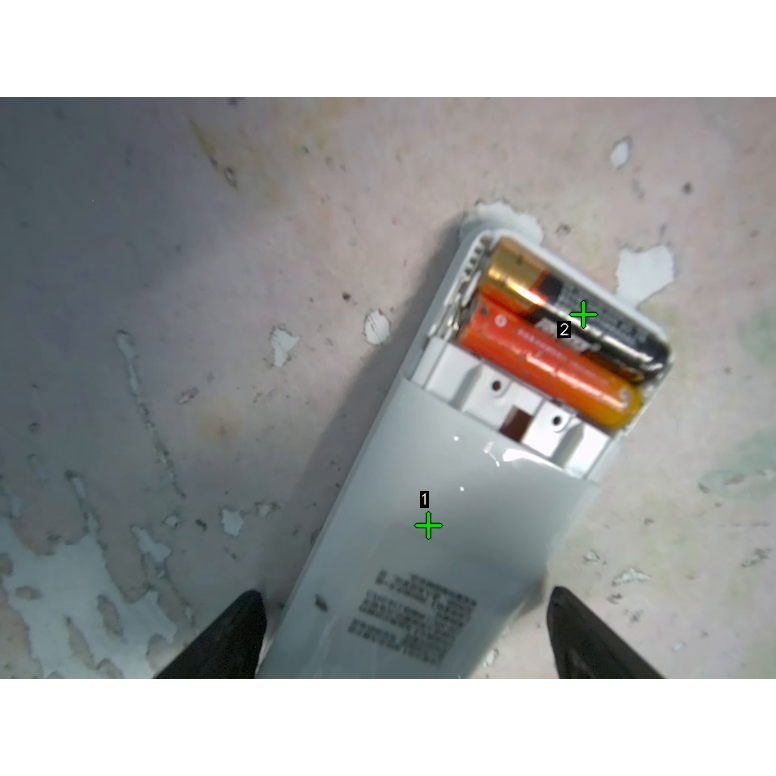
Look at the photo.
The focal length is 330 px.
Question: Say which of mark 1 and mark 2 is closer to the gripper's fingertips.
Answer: mark 1

